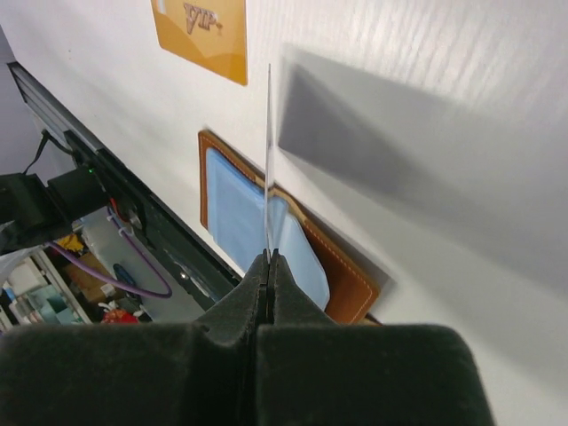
pixel <506, 339> z-depth (millimeters): 152
pixel <18, 47> z-depth (millimeters): 482
pixel <466, 228> z-depth (millimeters): 139
pixel <17, 295> z-depth (millimeters): 2187
